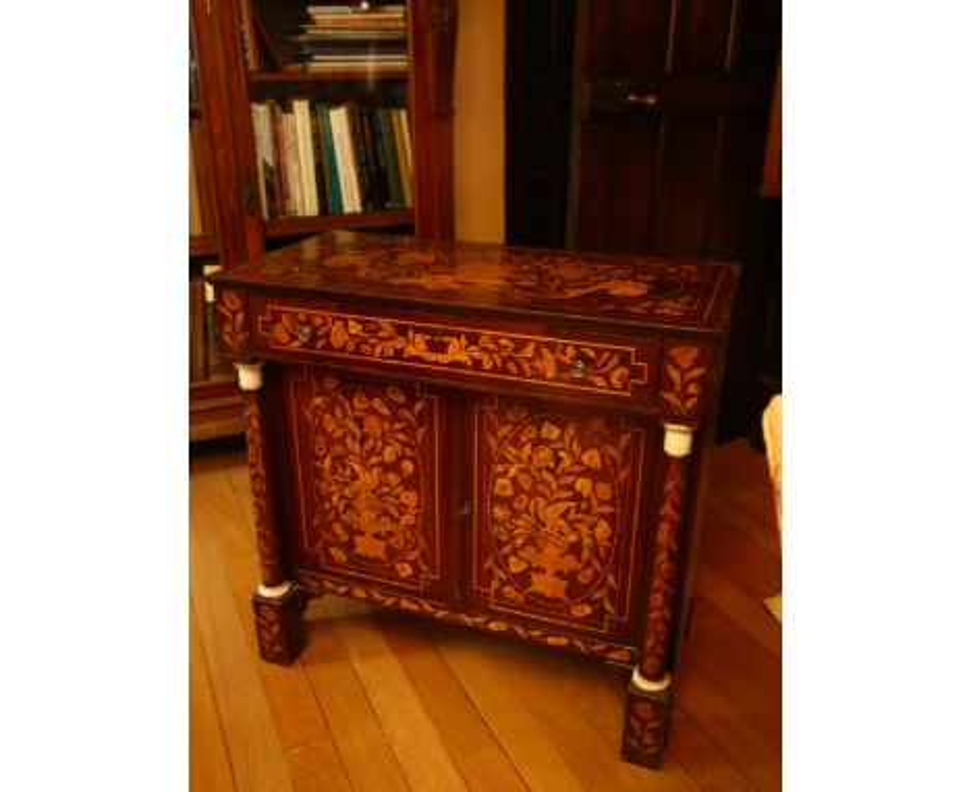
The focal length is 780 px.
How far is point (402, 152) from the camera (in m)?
2.012
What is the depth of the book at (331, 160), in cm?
198.3
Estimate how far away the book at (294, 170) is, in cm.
195.0
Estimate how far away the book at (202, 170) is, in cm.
188.1
